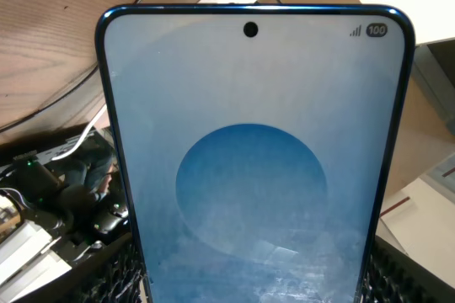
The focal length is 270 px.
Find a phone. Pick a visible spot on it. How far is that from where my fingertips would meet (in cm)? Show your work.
Where the fingertips would meet: at (251, 248), depth ≈ 9.5 cm
Phone: at (254, 88), depth ≈ 6.8 cm
Ahead = object depth - fingertip depth = 6.8 - 9.5 = -2.7 cm
Right of the fingertips ≈ 0.1 cm
Down from the fingertips ≈ -4.9 cm
Distance = √(ahead² + right² + down²) = √((-2.7)² + 0.1² + (-4.9)²) = 5.6 cm
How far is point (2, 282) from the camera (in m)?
0.482
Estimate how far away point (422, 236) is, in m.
2.705
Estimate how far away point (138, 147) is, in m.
0.074
